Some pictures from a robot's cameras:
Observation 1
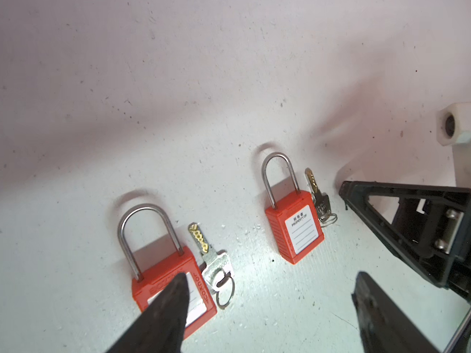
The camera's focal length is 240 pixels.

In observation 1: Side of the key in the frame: right.
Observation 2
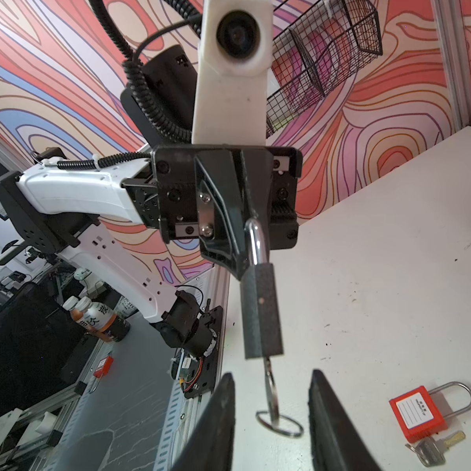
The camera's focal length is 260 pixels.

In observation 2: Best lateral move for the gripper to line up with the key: right.
